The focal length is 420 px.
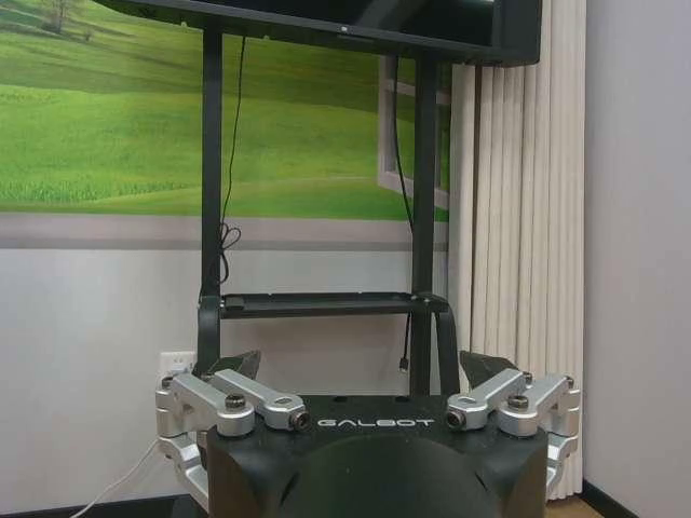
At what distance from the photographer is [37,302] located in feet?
3.233

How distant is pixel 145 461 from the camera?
1054 mm

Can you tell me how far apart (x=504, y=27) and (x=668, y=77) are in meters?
0.390

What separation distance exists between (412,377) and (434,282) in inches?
10.90

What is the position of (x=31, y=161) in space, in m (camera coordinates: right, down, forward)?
(-0.713, -0.234, 0.968)

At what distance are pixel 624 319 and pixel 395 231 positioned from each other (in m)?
0.623

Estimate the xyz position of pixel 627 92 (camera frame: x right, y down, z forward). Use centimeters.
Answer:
(72.1, -42.8, 105.0)

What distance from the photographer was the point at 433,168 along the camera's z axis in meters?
1.069

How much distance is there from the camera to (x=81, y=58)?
0.981 m

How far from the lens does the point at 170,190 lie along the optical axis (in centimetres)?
103.7

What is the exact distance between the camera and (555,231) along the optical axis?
44.14 inches

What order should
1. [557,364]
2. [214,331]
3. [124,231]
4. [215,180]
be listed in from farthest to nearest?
[557,364]
[124,231]
[215,180]
[214,331]

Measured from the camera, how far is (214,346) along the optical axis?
2.691 feet

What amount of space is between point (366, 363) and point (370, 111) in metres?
0.688

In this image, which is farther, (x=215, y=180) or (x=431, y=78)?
(x=431, y=78)

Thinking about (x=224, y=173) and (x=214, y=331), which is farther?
(x=224, y=173)

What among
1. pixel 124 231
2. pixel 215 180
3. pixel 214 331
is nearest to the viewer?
pixel 214 331

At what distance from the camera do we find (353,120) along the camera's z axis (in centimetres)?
113.0

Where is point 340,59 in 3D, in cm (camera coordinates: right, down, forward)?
(0.1, -53.7, 111.3)

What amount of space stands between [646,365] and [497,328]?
1.143 feet

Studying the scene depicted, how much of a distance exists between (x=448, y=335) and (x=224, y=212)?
62.1cm

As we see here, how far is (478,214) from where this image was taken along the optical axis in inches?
42.51

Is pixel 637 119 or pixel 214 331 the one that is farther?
pixel 637 119
